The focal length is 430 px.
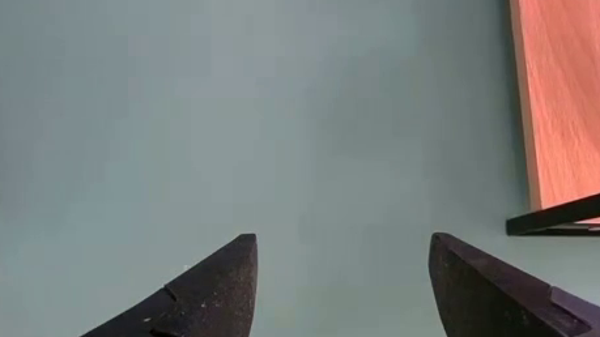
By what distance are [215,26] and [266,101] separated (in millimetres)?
73

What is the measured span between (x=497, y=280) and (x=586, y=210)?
0.533ft

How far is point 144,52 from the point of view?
1.075 feet

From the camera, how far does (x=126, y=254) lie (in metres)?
0.290

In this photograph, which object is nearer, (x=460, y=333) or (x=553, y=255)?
(x=460, y=333)

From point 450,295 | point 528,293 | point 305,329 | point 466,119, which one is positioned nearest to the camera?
point 528,293

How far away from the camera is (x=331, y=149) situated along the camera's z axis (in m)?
0.306

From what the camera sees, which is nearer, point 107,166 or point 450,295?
point 450,295

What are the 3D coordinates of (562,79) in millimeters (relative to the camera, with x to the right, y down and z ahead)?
(169, -58, 268)

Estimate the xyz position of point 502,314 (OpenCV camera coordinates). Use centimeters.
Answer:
(3.5, 2.5, 7.1)

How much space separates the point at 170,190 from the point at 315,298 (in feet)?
0.411

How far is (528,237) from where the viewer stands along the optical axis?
28.5cm

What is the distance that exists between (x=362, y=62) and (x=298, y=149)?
8.4 centimetres

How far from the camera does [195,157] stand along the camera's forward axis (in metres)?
0.306

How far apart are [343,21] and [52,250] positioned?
266mm

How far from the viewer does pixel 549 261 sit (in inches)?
11.04

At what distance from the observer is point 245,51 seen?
32.7 centimetres

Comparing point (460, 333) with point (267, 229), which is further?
point (267, 229)

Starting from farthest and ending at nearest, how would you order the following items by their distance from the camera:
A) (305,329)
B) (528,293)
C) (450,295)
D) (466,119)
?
(466,119), (305,329), (450,295), (528,293)

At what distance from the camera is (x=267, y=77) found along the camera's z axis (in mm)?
321

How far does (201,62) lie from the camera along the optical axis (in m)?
0.325

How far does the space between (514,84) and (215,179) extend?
233 millimetres

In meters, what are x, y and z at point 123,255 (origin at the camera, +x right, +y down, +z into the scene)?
(-0.119, 0.059, 0.290)
